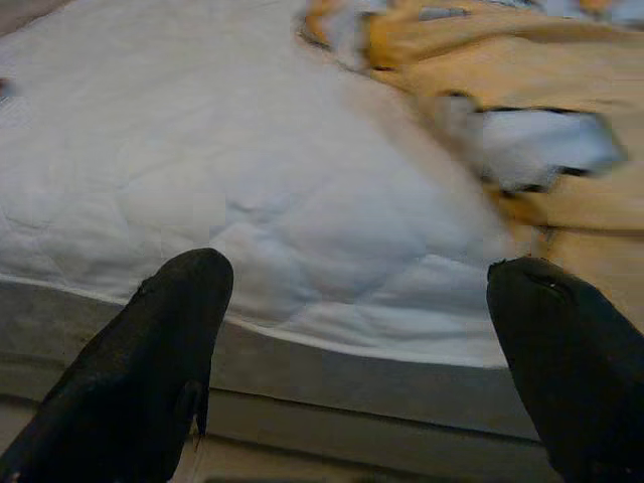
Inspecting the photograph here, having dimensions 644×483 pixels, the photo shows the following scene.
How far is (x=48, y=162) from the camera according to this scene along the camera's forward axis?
0.465 metres

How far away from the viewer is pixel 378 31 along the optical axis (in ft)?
1.569

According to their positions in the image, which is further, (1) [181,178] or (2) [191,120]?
(2) [191,120]

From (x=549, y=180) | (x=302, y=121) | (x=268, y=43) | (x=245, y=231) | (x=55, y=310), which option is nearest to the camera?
(x=549, y=180)

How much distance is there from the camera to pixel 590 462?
65 mm

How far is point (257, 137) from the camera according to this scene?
432mm

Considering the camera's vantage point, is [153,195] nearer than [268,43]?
Yes

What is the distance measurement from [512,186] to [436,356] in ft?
0.510

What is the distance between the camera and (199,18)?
73.2 centimetres

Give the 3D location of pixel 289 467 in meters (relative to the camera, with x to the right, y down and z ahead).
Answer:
(-0.072, 0.427, 0.775)

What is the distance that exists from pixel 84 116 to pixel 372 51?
1.218 ft

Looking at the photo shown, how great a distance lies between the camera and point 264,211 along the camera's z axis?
387 mm

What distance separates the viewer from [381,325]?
0.369 m

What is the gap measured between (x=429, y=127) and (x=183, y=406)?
0.368m

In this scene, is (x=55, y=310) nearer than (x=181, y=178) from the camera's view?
No

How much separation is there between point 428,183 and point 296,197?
0.396ft

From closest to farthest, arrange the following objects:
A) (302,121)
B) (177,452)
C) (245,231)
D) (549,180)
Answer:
(177,452) < (549,180) < (245,231) < (302,121)

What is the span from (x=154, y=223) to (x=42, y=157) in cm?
18.7

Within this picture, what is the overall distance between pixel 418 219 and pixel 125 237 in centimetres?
29.4

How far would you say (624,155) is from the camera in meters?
0.273

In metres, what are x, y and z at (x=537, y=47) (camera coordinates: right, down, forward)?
(0.177, -0.164, 0.338)

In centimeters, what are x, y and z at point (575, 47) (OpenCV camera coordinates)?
(20.8, -16.5, 33.9)

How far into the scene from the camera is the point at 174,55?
0.614 meters
